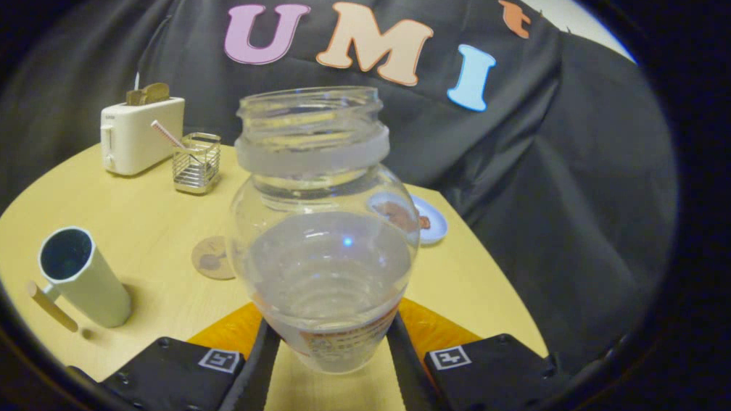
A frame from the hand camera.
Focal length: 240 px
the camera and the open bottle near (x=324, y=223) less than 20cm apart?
yes
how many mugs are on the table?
just one
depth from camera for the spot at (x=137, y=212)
25.1cm
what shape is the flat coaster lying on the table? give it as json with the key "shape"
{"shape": "round"}
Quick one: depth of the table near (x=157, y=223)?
25.3cm
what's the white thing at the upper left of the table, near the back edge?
it's a small white toaster with bread sticking out of the top.
